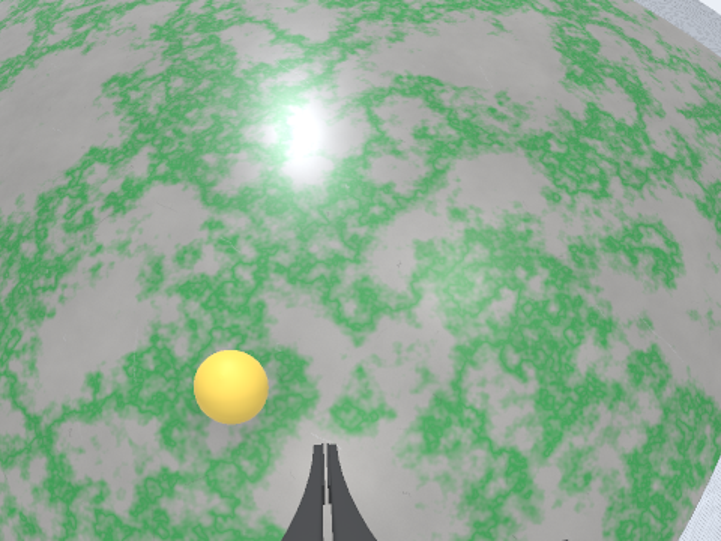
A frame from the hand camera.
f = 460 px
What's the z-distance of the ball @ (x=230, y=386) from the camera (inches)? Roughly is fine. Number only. 8
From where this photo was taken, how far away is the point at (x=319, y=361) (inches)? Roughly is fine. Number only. 10
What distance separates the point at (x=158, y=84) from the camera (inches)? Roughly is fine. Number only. 15
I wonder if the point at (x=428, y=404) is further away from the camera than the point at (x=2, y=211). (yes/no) No
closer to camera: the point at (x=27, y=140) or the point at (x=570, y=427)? point at (x=570, y=427)
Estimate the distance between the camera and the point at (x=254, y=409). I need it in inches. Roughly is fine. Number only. 9
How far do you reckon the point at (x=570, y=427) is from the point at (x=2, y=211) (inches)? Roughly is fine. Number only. 18
